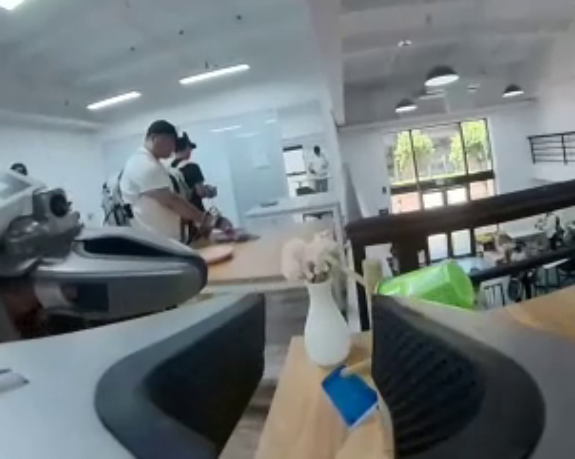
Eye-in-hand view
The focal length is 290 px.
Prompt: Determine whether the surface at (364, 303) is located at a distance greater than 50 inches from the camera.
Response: No.

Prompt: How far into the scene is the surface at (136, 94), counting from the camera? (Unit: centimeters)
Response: About 487.5 centimeters.

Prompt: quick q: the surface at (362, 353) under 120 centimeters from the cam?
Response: Yes.

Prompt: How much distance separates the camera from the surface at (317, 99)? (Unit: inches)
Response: About 199.5 inches.

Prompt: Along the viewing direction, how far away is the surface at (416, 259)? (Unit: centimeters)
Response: About 83.9 centimeters.

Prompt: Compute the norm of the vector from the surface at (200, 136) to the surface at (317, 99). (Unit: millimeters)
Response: About 2461 millimeters.

